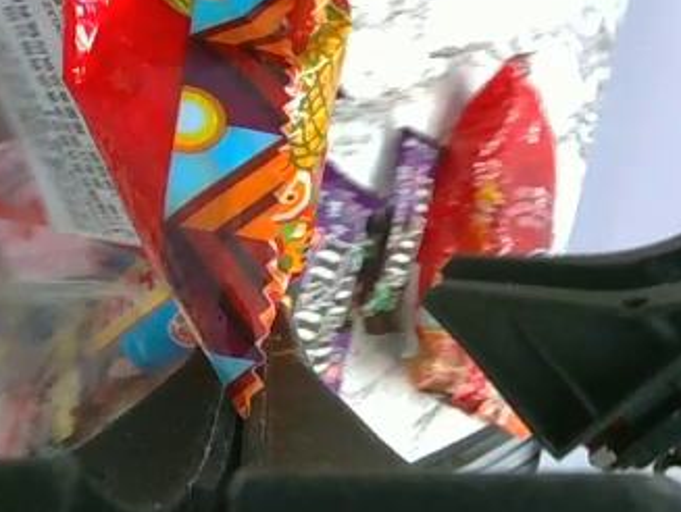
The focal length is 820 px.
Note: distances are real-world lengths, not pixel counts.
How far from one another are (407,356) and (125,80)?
1.451 ft

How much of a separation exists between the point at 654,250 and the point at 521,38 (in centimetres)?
33.5

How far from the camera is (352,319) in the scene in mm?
495

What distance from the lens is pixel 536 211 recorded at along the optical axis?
0.572 metres

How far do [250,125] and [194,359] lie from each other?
0.106ft

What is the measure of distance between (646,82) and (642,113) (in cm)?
3.4

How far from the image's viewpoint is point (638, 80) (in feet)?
2.902

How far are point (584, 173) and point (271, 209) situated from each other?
2.819 ft

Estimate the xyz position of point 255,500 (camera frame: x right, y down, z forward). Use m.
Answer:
(-0.004, 0.010, 0.034)

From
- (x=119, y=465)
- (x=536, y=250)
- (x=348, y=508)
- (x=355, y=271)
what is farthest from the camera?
(x=536, y=250)

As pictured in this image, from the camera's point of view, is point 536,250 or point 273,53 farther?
point 536,250

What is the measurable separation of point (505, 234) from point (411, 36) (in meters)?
0.146

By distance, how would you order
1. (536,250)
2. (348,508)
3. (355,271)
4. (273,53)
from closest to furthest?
(348,508)
(273,53)
(355,271)
(536,250)

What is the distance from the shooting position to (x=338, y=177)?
0.426 metres

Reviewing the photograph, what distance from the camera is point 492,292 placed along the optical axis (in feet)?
1.060

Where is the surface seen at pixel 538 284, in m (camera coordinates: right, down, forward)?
(0.083, 0.011, 0.352)

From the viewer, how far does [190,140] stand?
10.0 centimetres

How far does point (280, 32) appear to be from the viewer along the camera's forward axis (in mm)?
100

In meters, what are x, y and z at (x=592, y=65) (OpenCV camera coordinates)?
(0.245, -0.187, 0.801)

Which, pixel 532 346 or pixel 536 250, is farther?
pixel 536 250

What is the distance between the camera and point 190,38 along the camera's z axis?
0.330 feet

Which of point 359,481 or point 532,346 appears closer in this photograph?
point 359,481

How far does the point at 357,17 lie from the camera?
1.411 feet
